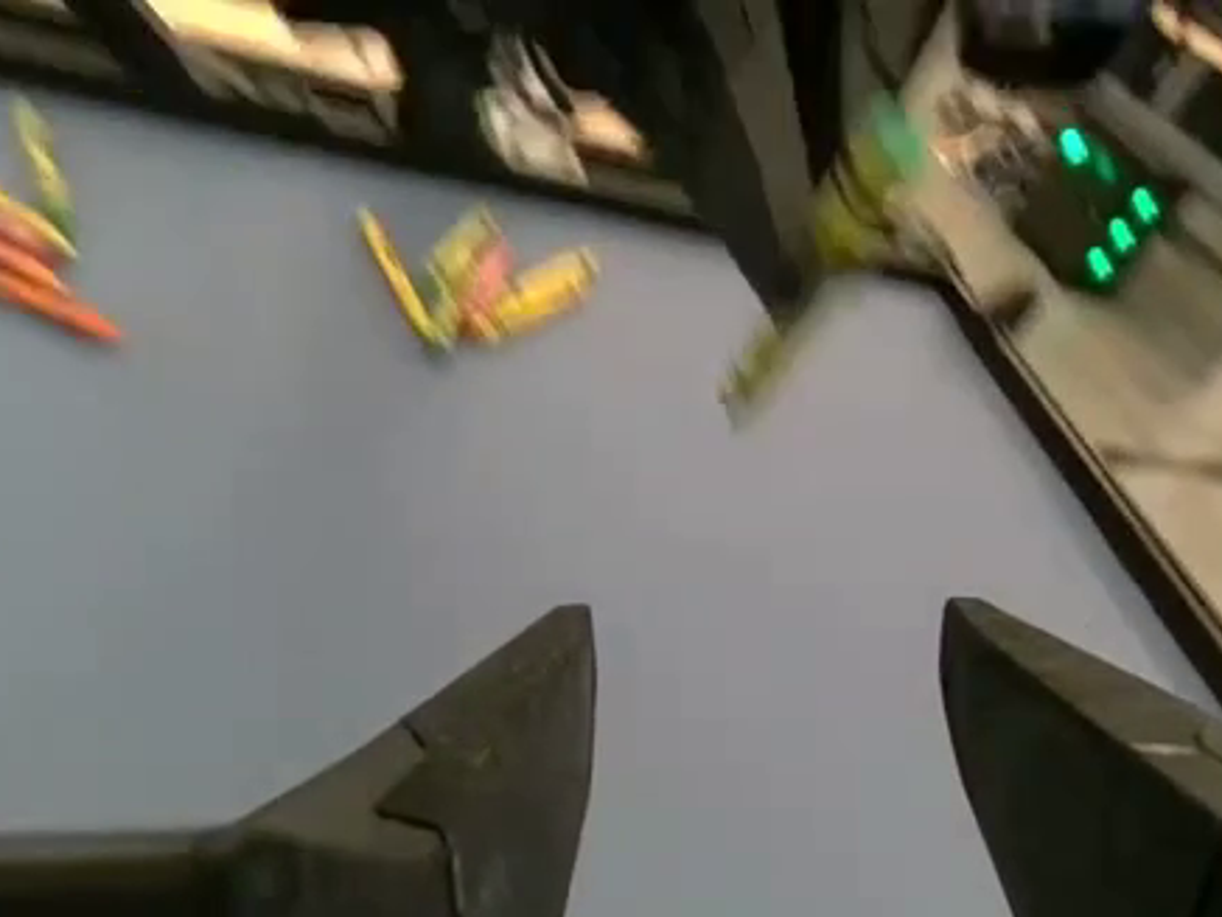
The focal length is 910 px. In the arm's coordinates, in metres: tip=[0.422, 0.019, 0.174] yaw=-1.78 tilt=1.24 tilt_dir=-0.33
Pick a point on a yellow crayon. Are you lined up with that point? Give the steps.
Yellow crayon: pixel (390, 267)
Spot straight below the gripper: below the picture
Gap right in the picture ≈ -0.106 m
Gap up in the picture ≈ 0.339 m
Picture right, in the arm's axes = (cos(yaw), sin(yaw)) = (cos(-1.78), sin(-1.78)) = (-0.208, -0.978)
Picture up, in the arm's axes = (-sin(yaw), cos(yaw)) = (0.978, -0.208)
Move = gap right × picture right + gap up × picture up = -0.106 × (-0.208, -0.978) + 0.339 × (0.978, -0.208) = (0.354, 0.033) m
Goal = tip + move = (0.422, 0.019) + (0.354, 0.033) = (0.776, 0.052) m
Distance to move = √(0.354² + 0.033²) = 0.356 m
Lined up (within 0.02 m)? 0.356 ≥ 0.02, so no
